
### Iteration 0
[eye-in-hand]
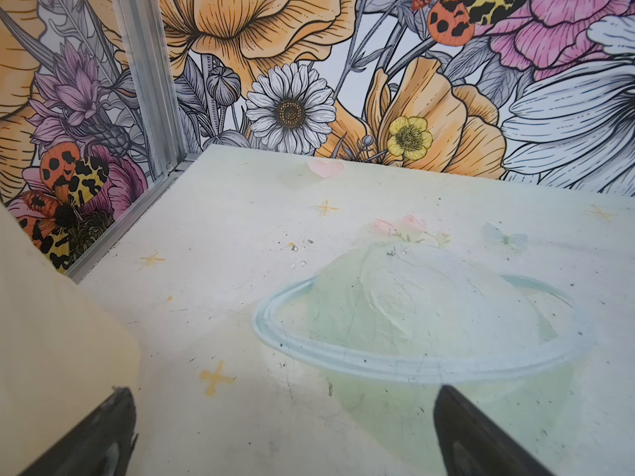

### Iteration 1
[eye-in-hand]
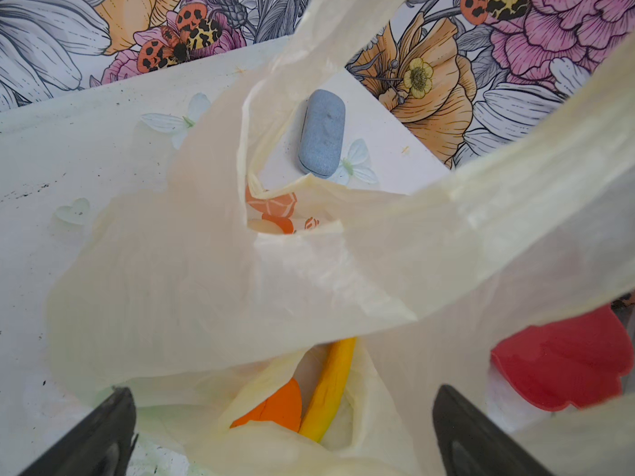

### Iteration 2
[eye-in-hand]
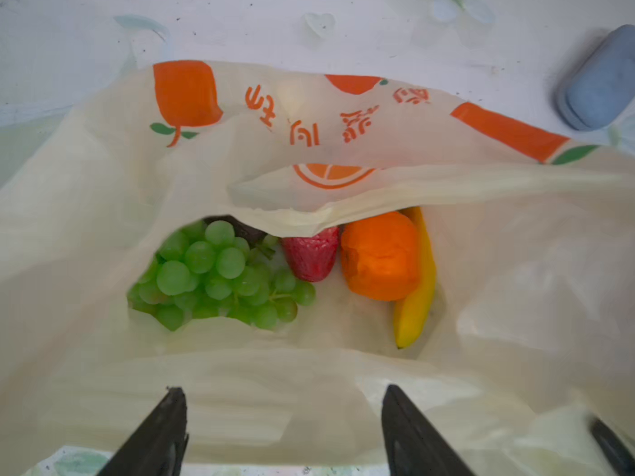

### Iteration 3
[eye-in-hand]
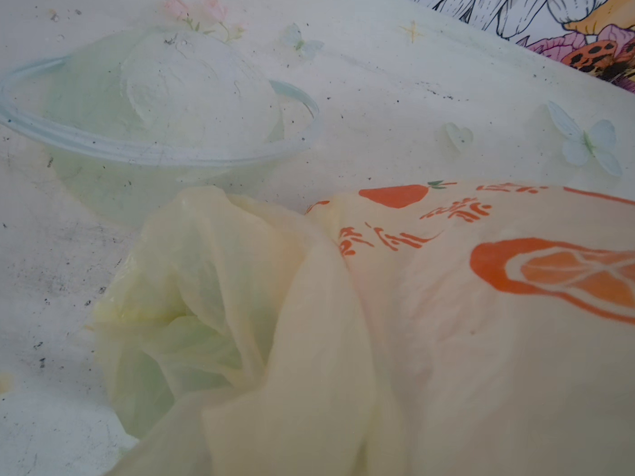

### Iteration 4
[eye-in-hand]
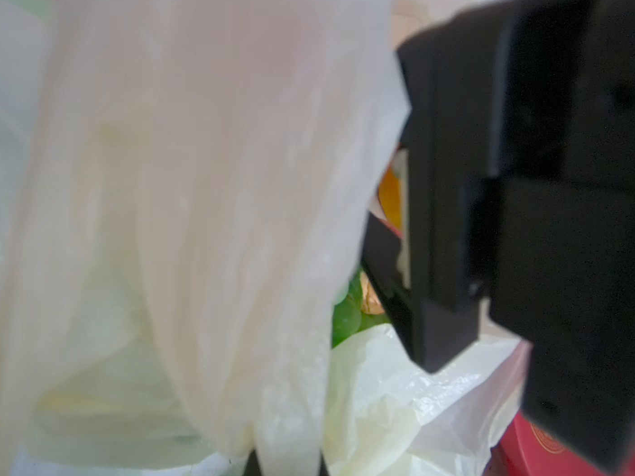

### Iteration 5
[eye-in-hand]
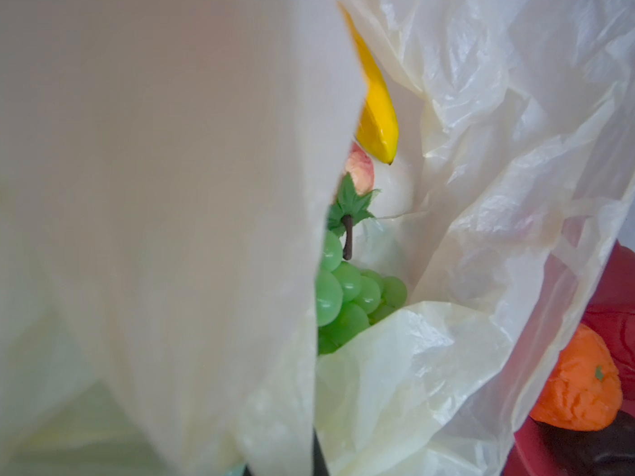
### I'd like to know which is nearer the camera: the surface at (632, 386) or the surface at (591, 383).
The surface at (591, 383) is in front.

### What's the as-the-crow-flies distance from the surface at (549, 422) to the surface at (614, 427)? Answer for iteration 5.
~0.039 m

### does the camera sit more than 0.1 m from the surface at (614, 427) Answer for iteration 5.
Yes

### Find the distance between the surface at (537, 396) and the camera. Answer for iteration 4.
Somewhere near 0.059 m.

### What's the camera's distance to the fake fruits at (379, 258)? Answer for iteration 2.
0.219 m or so.

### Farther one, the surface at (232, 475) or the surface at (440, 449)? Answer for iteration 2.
Probably the surface at (232, 475).

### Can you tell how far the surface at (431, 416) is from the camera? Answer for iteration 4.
That's 0.141 m.

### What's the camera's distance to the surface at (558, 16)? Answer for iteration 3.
Somewhere near 0.408 m.

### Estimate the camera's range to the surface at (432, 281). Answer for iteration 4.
0.066 m or so.

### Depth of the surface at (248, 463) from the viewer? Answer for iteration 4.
The surface at (248, 463) sits about 0.066 m away.

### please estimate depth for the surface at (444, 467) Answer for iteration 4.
It's about 0.147 m away.

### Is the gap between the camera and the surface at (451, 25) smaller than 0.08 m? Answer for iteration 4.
Yes

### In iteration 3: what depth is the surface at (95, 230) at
That's 0.211 m.

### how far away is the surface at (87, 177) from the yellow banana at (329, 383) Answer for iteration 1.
0.351 m

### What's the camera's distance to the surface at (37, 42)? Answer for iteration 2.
About 0.255 m from the camera.

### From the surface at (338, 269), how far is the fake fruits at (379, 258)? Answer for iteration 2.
I get 0.058 m.

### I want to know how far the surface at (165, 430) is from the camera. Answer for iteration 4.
It's about 0.120 m away.

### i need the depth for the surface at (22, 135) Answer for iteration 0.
It's 0.249 m away.

